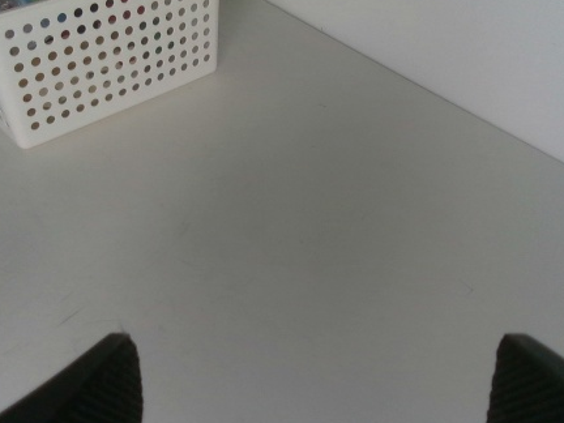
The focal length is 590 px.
Let me know the depth of the point at 148,302.
Depth: 0.470 metres.
What's the range from the camera to the point at 507,192?
0.577 metres or so.
Judging from the image, how far is the point at 507,192 from the point at 123,375?
Close to 0.536 metres.
what is distance of the point at 123,375 to the camera
Around 0.104 metres.
Estimate how far from the lens the point at 20,18 is.
Roughly 0.476 metres.
Which of these two is further from the camera: the point at 116,165, the point at 443,392?
The point at 116,165 is the farther one.
How far does the point at 119,247 lie from the point of view of this shot?
It's about 0.508 metres away.
The point at 148,302 to the point at 443,392, how far?
Around 0.234 metres, point to point.
